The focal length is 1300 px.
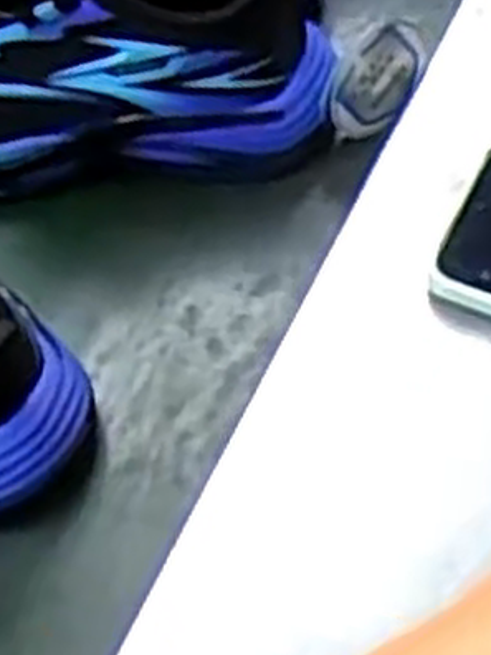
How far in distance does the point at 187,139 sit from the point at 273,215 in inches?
2.09

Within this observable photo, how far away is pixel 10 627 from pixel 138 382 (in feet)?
0.315

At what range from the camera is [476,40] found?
1.756 ft

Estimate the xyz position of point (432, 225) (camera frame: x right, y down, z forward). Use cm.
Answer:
(6.9, -3.8, 47.9)

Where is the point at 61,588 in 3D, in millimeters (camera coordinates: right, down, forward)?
(-60, 85, 425)

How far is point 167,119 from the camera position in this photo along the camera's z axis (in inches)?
19.47

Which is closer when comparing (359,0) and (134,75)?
(134,75)

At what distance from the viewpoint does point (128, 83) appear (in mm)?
484

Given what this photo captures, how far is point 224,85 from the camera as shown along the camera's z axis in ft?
1.588

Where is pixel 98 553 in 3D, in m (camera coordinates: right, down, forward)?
(-0.049, 0.075, 0.430)

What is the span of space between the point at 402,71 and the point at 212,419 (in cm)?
16.4

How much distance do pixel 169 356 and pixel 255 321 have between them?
0.034m

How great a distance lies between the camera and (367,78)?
0.499 metres

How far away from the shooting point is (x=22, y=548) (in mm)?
434

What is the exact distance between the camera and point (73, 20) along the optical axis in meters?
0.467

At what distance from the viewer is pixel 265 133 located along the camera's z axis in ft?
1.644

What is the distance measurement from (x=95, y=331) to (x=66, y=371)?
0.145 ft

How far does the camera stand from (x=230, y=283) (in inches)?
19.24

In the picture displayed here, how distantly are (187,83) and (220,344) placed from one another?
0.098m
